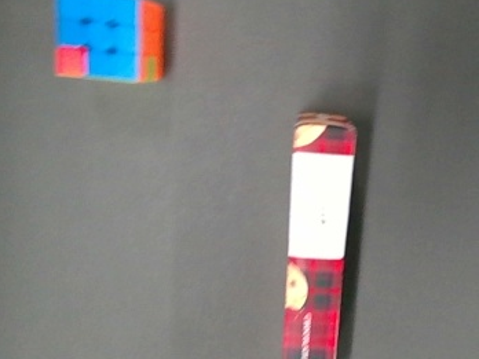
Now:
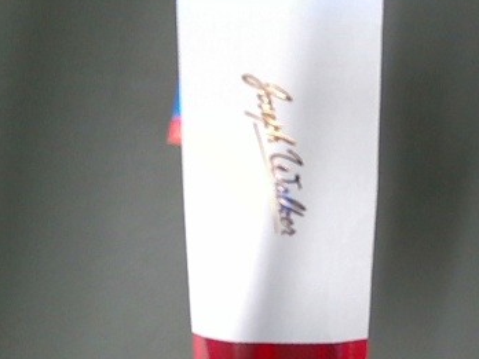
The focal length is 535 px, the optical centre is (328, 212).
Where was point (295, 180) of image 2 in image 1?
moved
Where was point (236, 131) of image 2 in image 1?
moved
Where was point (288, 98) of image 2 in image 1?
moved
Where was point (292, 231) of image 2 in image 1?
moved
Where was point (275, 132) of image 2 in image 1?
moved
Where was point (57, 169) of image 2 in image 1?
out of view
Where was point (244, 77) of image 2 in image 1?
moved
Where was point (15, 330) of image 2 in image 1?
out of view
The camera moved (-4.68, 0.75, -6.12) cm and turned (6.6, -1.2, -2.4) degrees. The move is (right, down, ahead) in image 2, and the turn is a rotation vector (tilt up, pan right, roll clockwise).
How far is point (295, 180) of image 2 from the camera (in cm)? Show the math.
Match in image 1: it moved, so can't triangulate
Depth ≈ 11.2 cm
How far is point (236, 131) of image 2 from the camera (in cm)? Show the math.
Match in image 1: it moved, so can't triangulate
Depth ≈ 10.9 cm
